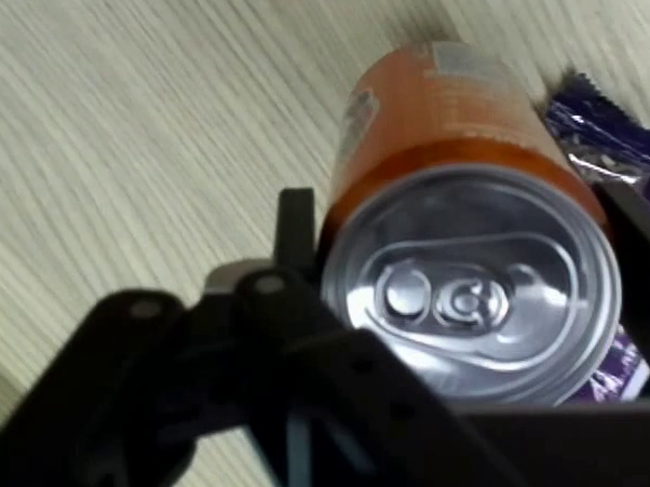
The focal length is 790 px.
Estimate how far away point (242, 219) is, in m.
0.30
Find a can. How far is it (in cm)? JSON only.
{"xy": [469, 259], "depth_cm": 14.7}
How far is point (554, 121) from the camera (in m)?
0.27
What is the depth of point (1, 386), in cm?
34.2
